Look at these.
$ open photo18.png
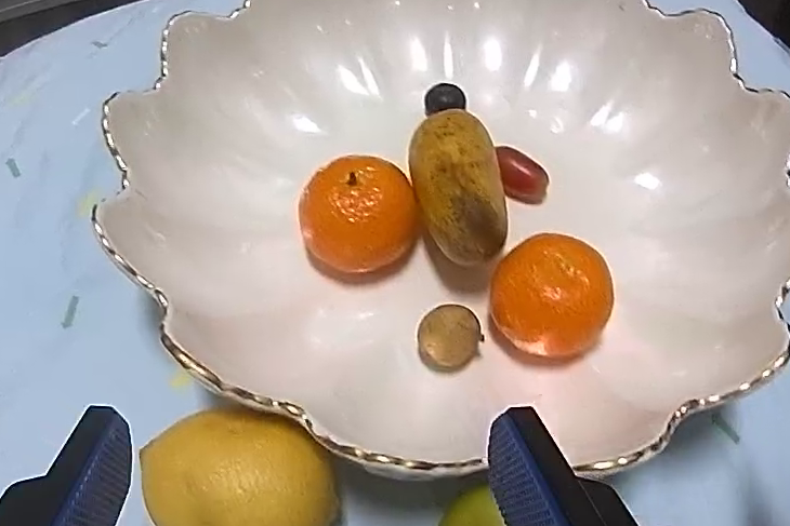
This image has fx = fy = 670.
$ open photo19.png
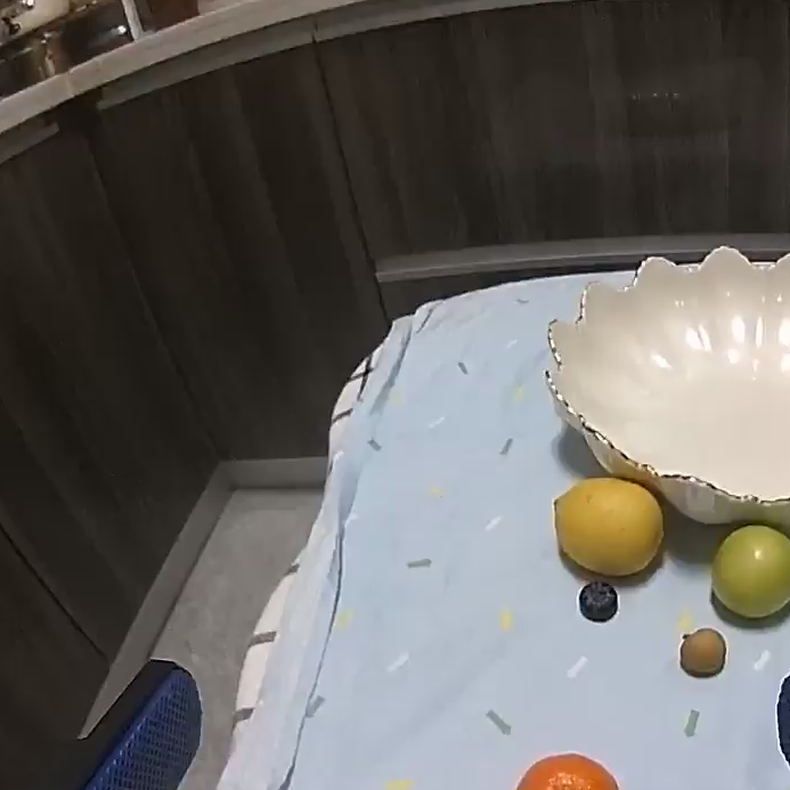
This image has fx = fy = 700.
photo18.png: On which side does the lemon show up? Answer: left
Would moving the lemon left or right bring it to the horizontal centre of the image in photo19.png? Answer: left
